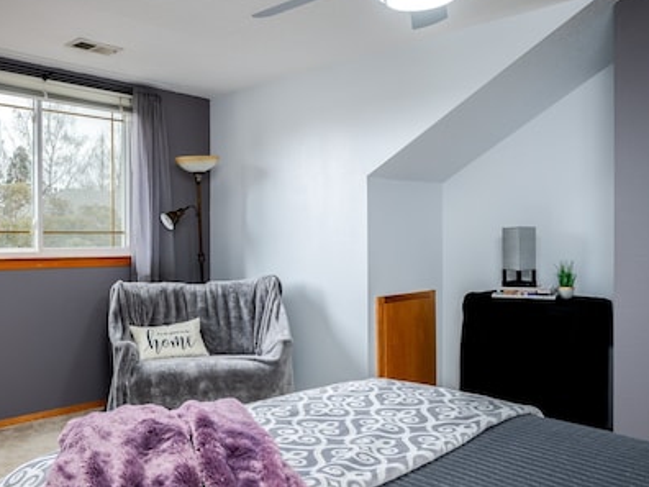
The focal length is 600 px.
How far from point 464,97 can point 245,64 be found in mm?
1459

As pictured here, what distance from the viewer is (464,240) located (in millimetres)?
4505

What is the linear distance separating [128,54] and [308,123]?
132cm

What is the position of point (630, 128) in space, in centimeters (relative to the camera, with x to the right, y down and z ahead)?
(150, -57, 320)

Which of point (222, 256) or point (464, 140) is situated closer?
point (464, 140)

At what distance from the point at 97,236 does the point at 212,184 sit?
1105 millimetres

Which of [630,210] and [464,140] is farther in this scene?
[464,140]

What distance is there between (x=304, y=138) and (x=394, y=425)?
2896 mm

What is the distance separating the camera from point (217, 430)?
1167mm

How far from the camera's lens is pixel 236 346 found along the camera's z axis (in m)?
4.07

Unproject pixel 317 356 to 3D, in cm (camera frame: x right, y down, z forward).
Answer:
(-6, 79, 422)

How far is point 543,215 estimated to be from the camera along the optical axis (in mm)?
4129

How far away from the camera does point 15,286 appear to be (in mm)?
3696

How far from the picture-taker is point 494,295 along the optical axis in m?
3.94

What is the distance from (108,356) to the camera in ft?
13.7

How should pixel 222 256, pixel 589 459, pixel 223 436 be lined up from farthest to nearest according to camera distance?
1. pixel 222 256
2. pixel 589 459
3. pixel 223 436

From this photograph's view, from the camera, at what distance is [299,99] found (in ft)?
14.3

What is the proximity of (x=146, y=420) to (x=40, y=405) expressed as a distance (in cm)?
309

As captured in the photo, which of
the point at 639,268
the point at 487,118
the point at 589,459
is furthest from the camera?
the point at 487,118

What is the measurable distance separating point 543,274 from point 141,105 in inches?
119

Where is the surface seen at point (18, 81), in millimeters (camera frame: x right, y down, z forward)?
(-2002, -1065, 3747)

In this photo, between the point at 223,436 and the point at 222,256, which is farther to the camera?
the point at 222,256

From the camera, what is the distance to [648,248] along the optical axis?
3126 millimetres
